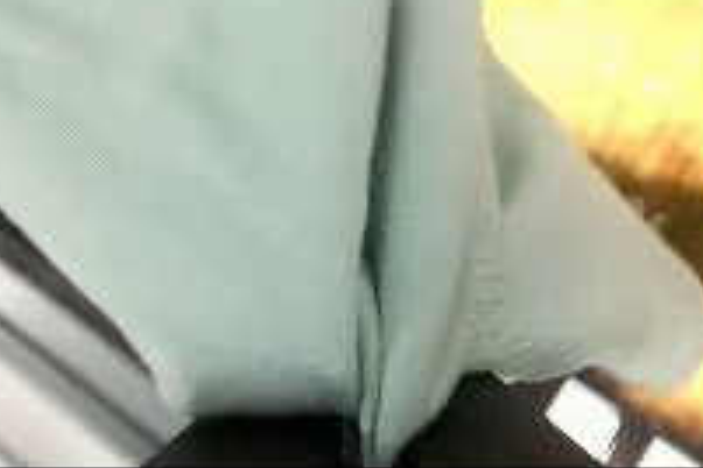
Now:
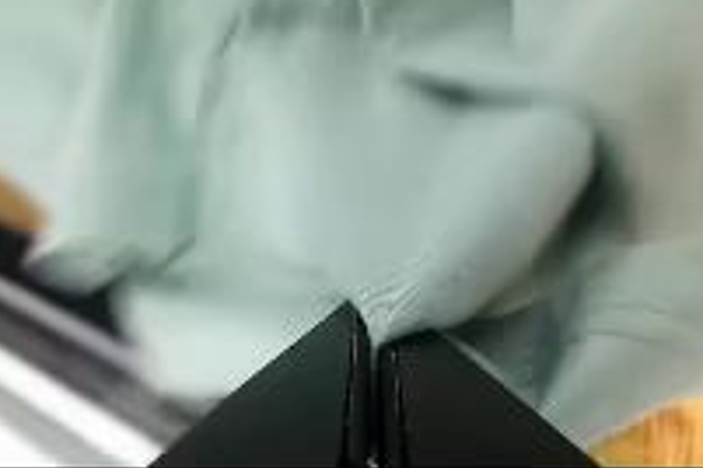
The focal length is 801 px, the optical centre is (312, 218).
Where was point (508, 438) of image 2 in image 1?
on the gripper
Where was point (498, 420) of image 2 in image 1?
on the gripper
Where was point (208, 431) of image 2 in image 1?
on the gripper
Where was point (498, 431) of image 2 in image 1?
on the gripper
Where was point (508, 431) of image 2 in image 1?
on the gripper
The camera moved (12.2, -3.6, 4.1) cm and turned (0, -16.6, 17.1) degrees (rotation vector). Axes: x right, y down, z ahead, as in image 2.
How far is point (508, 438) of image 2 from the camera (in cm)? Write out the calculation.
Same point in image 1: it moves with the camera, so can't triangulate
Depth by eye ≈ 10.9 cm
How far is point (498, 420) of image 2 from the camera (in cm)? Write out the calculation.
Same point in image 1: it moves with the camera, so can't triangulate
Depth by eye ≈ 11.4 cm
